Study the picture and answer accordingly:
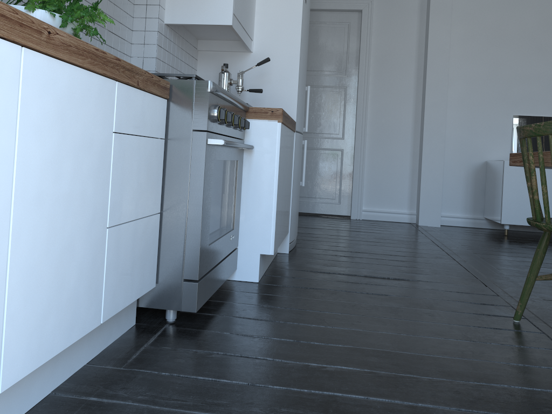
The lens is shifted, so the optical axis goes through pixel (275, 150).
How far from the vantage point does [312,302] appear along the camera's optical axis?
210cm

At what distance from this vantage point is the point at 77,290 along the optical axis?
1174 mm

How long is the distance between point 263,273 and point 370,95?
3.27 m

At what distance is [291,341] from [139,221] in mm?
663

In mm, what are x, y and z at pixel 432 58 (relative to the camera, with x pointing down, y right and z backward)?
(-980, 1663, -5058)

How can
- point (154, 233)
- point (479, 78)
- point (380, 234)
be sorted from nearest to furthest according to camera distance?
point (154, 233) < point (380, 234) < point (479, 78)

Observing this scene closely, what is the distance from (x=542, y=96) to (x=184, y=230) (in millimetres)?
4737

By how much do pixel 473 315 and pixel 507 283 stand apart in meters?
0.73

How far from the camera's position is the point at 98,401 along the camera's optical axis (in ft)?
3.84

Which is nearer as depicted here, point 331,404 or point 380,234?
point 331,404

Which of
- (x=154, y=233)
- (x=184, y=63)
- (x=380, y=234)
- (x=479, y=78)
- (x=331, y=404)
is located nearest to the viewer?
(x=331, y=404)

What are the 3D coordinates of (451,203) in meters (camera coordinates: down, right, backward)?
(0.58, 1.92, -5.19)

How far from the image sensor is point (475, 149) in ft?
17.0

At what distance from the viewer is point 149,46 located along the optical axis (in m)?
2.53

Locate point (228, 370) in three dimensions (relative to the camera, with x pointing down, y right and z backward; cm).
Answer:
(64, -14, -139)

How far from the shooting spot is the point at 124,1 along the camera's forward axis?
2434 mm

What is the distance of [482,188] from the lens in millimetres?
5154

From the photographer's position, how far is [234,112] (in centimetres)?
213

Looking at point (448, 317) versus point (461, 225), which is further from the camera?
point (461, 225)

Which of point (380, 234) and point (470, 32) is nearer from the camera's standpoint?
point (380, 234)

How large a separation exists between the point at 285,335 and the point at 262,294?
52 cm

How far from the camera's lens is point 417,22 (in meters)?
5.28

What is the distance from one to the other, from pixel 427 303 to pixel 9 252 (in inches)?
71.7
